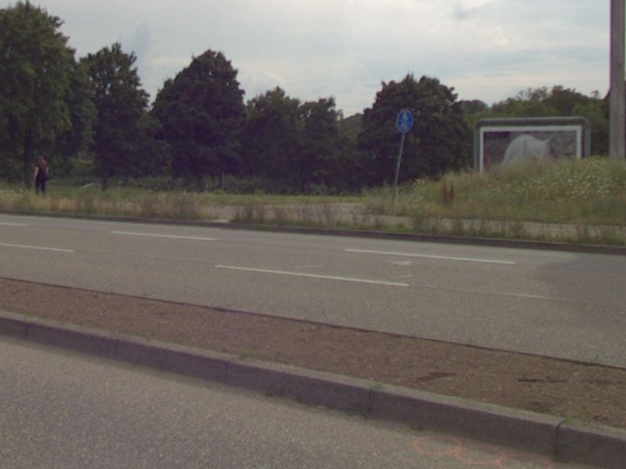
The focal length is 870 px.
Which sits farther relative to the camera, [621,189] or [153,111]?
[153,111]

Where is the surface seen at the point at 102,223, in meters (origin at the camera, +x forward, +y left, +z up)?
(23.92, 5.87, 0.28)

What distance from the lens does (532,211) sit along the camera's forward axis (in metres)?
22.2

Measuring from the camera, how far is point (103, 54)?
7097cm

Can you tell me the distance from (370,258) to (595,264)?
3.54 m

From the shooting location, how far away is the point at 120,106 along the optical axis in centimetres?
7340

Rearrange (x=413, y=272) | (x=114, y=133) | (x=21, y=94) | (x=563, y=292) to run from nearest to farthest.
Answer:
(x=563, y=292)
(x=413, y=272)
(x=21, y=94)
(x=114, y=133)

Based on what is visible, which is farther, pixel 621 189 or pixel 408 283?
pixel 621 189

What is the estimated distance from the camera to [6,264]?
12470 millimetres

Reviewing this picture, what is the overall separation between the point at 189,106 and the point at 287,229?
2302 inches

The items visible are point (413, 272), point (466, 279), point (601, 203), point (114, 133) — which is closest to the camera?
point (466, 279)

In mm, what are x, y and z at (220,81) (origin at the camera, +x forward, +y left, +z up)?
(78368, 8464, 13530)

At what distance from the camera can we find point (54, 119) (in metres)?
51.5

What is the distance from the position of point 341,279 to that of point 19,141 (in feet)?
169

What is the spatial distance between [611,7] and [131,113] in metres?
53.9

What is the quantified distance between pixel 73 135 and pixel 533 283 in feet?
175

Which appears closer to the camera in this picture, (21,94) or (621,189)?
(621,189)

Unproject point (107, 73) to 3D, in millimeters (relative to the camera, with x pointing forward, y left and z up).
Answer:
(69809, 16929, 12823)

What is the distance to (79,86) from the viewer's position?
201 ft

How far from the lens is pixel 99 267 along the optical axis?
1243cm

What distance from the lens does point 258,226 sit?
21.2 meters

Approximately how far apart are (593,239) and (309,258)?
564 centimetres

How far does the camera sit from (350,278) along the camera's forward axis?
11.6 meters
